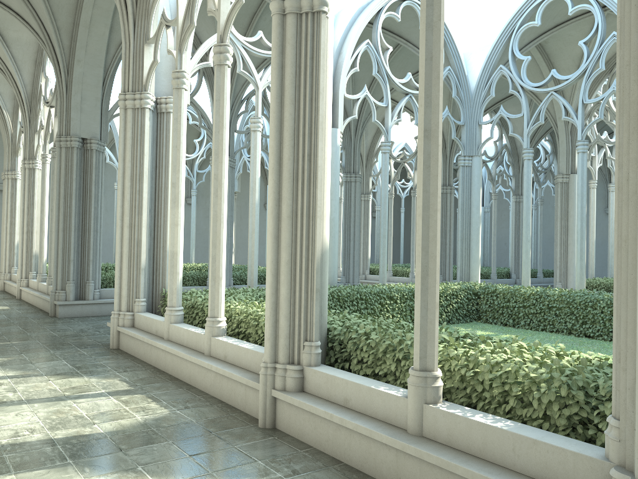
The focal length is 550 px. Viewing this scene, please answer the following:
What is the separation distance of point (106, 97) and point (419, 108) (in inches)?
437

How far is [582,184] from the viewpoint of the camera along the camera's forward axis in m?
11.7

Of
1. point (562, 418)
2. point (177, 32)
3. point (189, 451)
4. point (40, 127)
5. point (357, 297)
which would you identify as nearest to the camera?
point (562, 418)

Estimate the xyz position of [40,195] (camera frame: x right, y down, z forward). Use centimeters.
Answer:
(-756, -119, 1502)

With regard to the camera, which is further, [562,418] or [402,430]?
[402,430]

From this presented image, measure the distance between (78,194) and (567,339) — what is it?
35.3ft

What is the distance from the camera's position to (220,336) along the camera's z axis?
257 inches

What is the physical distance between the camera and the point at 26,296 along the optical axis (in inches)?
609

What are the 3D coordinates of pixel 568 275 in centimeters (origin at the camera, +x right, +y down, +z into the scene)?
(748, 109, 1656)

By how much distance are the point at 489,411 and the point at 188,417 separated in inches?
114

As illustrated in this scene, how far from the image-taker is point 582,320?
10.5m

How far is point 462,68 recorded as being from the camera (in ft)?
44.8

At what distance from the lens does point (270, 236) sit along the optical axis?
16.7 ft

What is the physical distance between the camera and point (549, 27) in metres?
13.8

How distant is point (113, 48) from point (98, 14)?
0.85 metres

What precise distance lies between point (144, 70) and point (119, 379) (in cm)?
483

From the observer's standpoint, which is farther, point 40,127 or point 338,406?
point 40,127

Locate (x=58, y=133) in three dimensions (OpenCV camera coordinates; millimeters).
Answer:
(-5916, -2410, 12536)

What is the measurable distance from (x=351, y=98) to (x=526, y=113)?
423 centimetres

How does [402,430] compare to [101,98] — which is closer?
[402,430]

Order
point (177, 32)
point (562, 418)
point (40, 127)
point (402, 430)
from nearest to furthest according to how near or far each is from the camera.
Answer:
point (562, 418)
point (402, 430)
point (177, 32)
point (40, 127)

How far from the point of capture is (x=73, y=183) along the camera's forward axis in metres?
12.4

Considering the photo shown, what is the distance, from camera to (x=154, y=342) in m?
7.41
